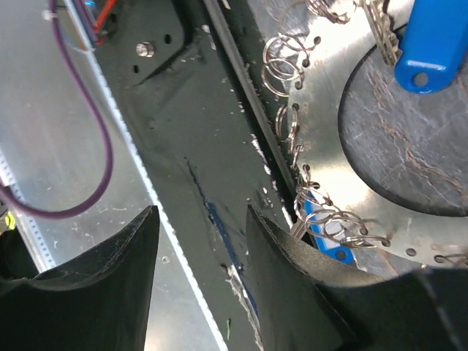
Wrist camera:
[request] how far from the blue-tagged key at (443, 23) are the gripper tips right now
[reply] approx. 4.8 in
